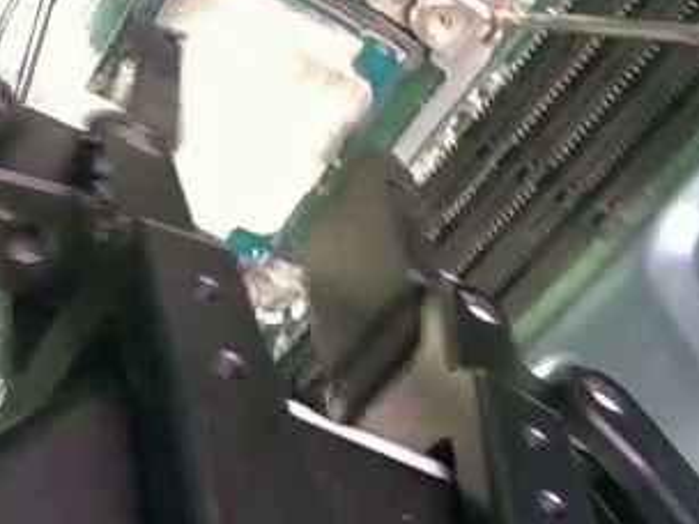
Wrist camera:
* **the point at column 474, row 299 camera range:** 0.129 metres
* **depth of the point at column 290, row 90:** 0.167 metres
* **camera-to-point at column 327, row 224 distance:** 0.159 metres
